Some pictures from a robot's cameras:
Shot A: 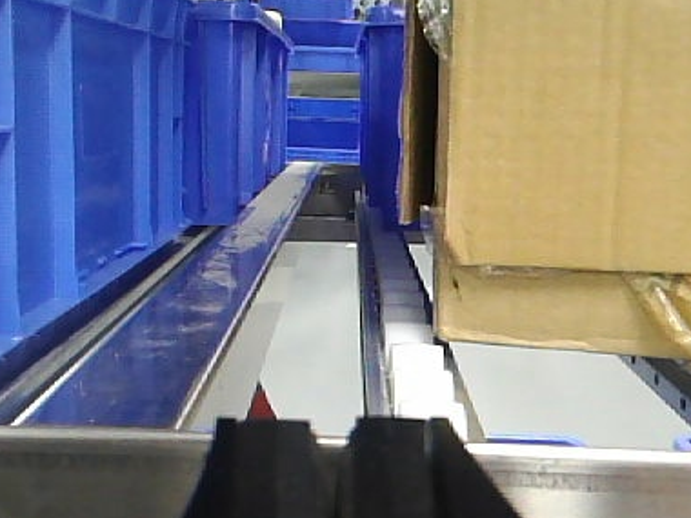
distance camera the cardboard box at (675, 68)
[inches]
13.8
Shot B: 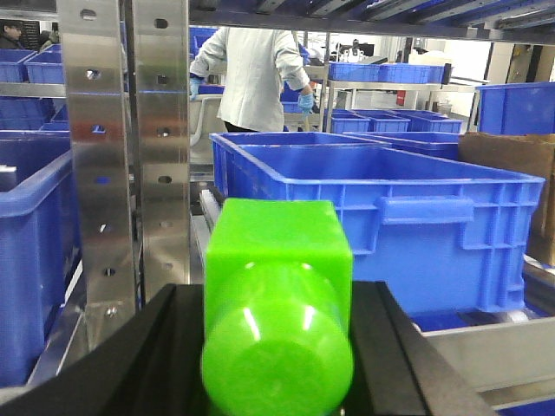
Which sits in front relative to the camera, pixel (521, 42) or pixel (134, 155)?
pixel (134, 155)
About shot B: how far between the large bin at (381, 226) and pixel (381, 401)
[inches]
16.0
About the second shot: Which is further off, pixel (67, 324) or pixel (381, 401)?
pixel (67, 324)
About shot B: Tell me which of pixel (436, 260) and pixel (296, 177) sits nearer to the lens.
pixel (436, 260)
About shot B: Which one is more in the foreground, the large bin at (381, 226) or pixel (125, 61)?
pixel (125, 61)
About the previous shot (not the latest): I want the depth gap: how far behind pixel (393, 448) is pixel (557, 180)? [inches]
10.1
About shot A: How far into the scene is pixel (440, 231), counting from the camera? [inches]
14.8
